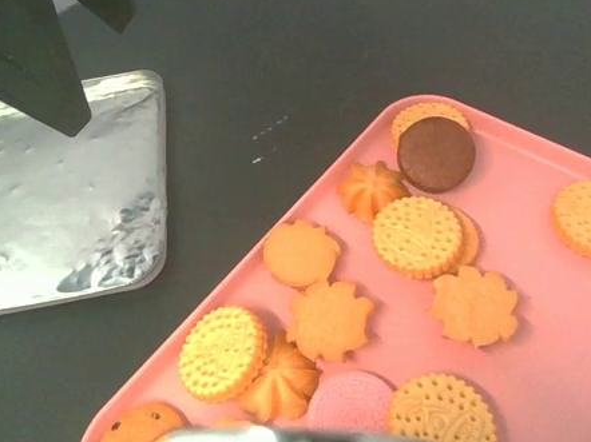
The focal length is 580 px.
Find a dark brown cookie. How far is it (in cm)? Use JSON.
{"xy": [437, 143], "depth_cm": 33.6}
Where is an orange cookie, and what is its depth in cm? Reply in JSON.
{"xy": [330, 313], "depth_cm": 29.1}
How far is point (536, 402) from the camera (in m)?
0.26
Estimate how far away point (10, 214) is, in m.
0.38
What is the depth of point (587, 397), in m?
0.26
